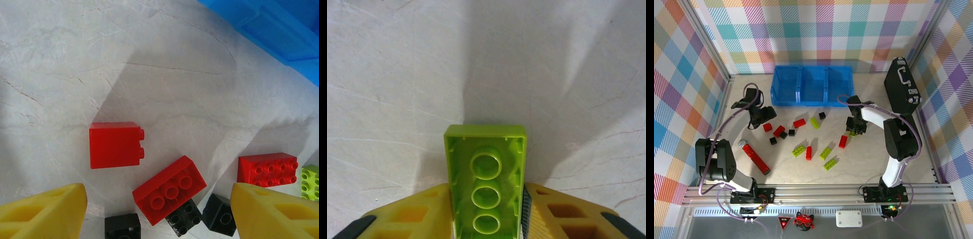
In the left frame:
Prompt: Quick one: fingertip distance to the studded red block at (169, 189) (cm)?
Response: 9.6

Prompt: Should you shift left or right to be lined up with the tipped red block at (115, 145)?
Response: left

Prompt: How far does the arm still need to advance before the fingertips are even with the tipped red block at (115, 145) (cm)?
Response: 6.0

